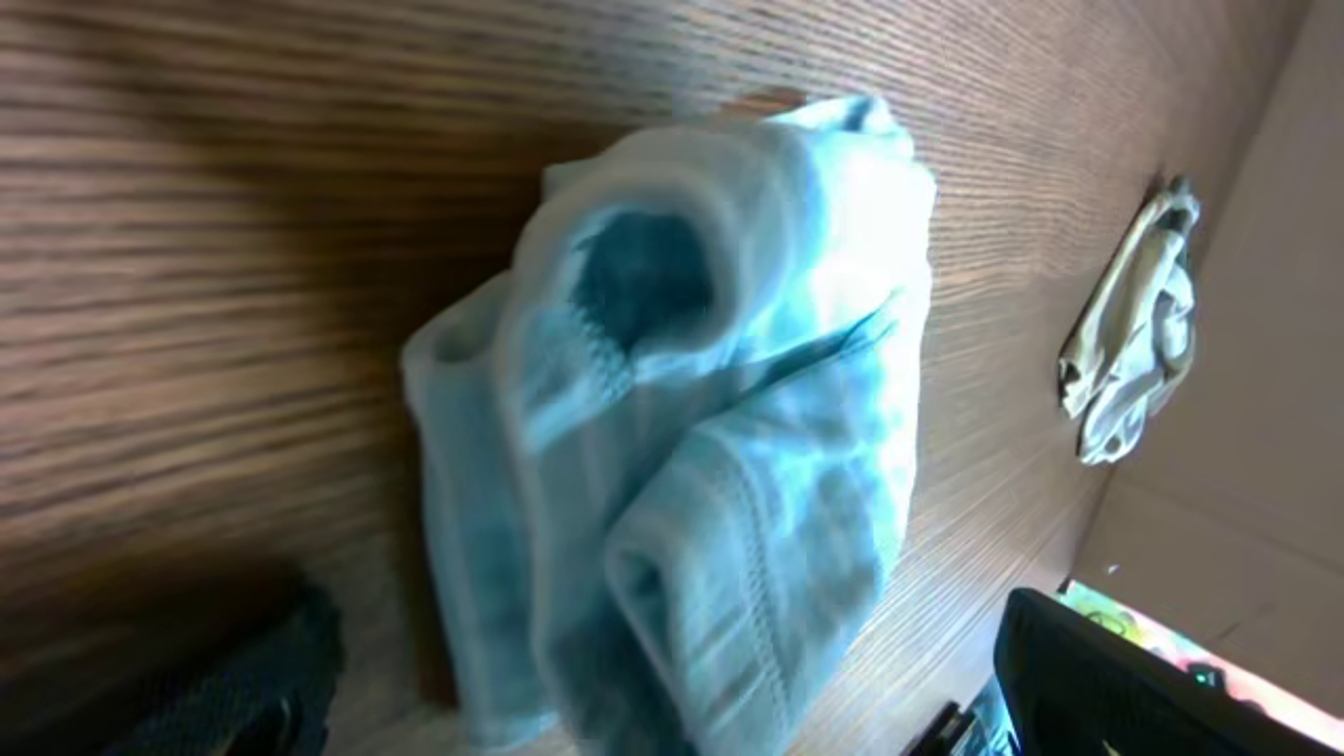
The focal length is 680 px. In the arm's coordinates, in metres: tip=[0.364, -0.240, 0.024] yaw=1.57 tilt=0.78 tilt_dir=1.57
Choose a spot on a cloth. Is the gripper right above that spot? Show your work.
Cloth: at (664, 385)
Spot straight below the gripper: (667, 621)
Error right in the image ≈ 0.007 m
Error up in the image ≈ 0.031 m
Image right, in the arm's axes = (cos(yaw), sin(yaw)) = (cos(1.57), sin(1.57)) = (0.001, 1.000)
Image up, in the arm's axes = (-sin(yaw), cos(yaw)) = (-1.000, 0.001)
Move = error right × image right + error up × image up = 0.007 × (0.001, 1.000) + 0.031 × (-1.000, 0.001) = (-0.031, 0.007) m
New position = tip + move = (0.364, -0.240) + (-0.031, 0.007) = (0.333, -0.233) m
Length of the move = √((-0.031)² + 0.007²) = 0.032 m
Lined up (within 0.02 m)? 0.032 ≥ 0.02, so no
